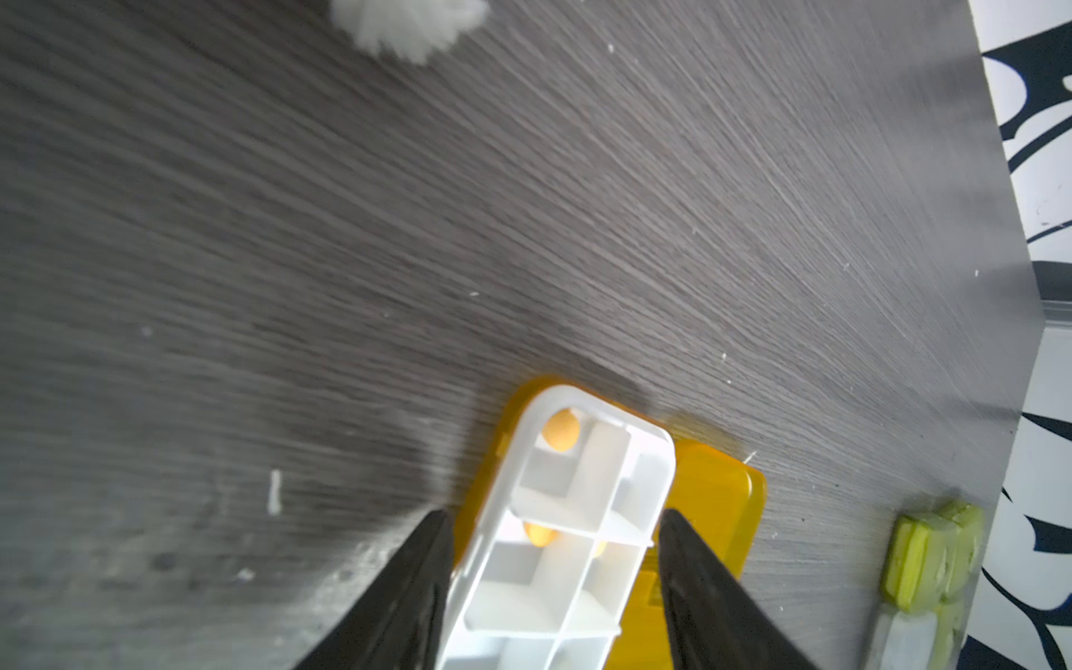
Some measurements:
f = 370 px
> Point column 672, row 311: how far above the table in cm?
Its height is 0.0 centimeters.
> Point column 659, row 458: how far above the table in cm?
It's 1.9 centimeters up.
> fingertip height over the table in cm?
I'd estimate 2.5 centimeters.
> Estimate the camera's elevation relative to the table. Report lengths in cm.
The camera is at 9.9 centimeters.
